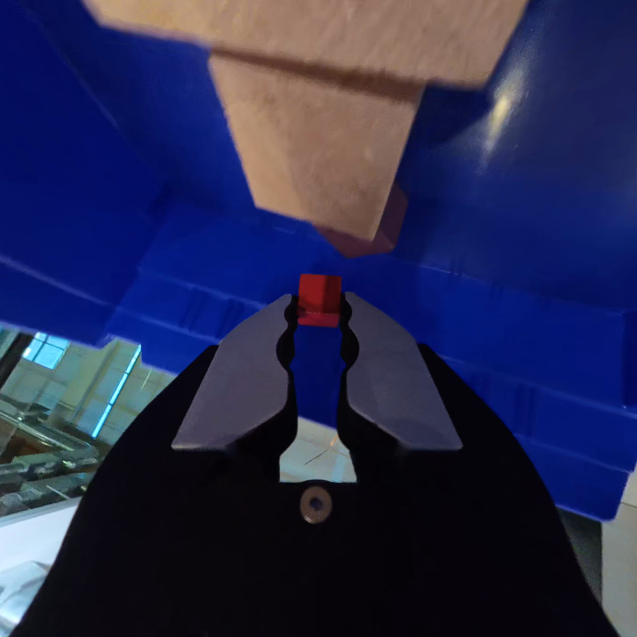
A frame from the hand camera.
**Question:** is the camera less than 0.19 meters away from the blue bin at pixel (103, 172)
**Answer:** yes

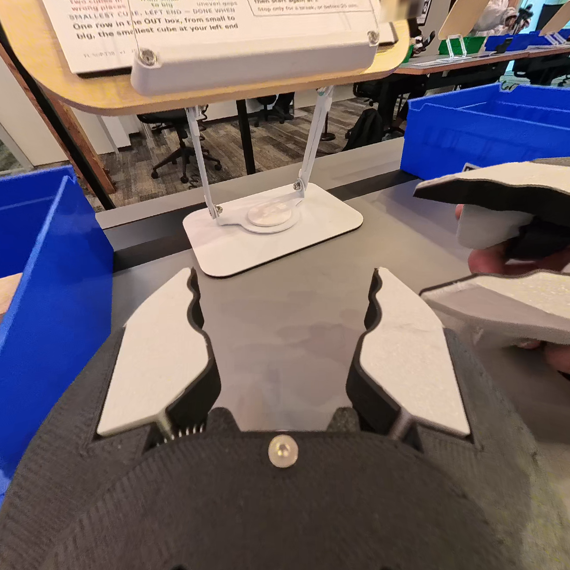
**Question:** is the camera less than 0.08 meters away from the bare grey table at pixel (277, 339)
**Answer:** no

